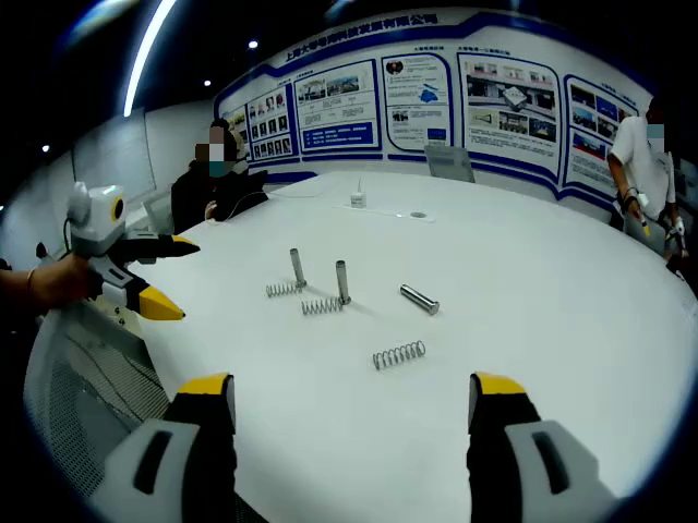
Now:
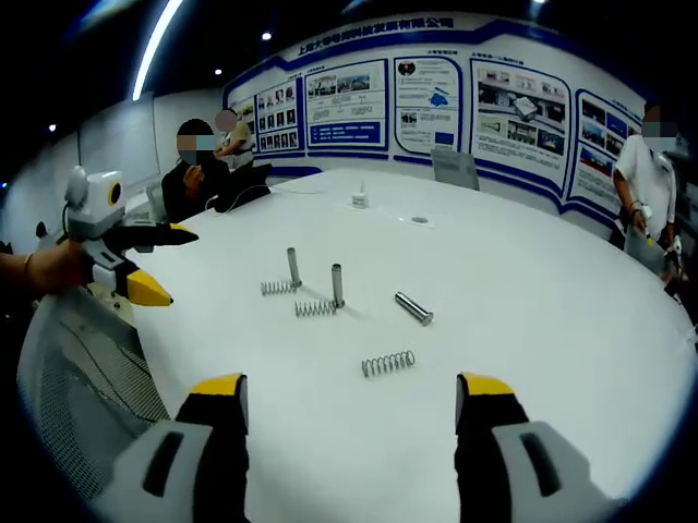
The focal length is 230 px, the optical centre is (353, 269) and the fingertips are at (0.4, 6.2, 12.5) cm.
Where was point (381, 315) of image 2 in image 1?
[387, 308]
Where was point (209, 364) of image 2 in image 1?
[213, 368]
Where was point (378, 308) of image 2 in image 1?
[384, 302]
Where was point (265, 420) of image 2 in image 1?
[265, 419]
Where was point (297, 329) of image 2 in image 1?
[302, 328]
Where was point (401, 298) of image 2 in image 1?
[406, 290]
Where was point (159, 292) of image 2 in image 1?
[170, 307]
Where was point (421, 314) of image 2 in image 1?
[427, 304]
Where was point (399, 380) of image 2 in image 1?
[410, 372]
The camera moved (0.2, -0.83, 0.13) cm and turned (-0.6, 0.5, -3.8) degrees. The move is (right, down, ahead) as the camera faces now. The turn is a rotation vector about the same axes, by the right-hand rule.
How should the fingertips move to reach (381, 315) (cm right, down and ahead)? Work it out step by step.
Match in image 1: (387, 308)
Lens distortion: small
Corrected for the turn = (387, 308) rotated by (0.6, -0.5, 3.8) degrees = (382, 308)
Disparity in y = 308 - 315 = -7 px, too small to triangulate
Estimated depth ≈ 27.6 cm
Right of the camera = (x - centre x) × depth / focal length = (381 - 353) × 27.6 / 230 = 3.4 cm
Down from the camera = (y - centre y) × depth / focal length = (315 - 269) × 27.6 / 230 = 5.5 cm
Offset = (right, down, depth) - fingertips = (3.4, 5.5, 27.6) - (0.4, 6.2, 12.5) = (3.0, -0.7, 15.1) cm
Between the fingers? no
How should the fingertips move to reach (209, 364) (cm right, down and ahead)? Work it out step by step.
Match in image 1: (213, 368)
Lens distortion: too large to triangulate
Estimated depth ≈ 20.3 cm
Right of the camera ≈ -15.9 cm
Down from the camera ≈ 10.6 cm
Offset = (right, down, depth) - fingertips = (-15.9, 10.6, 20.3) - (0.4, 6.2, 12.5) = (-16.3, 4.4, 7.8) cm
Between the fingers? no
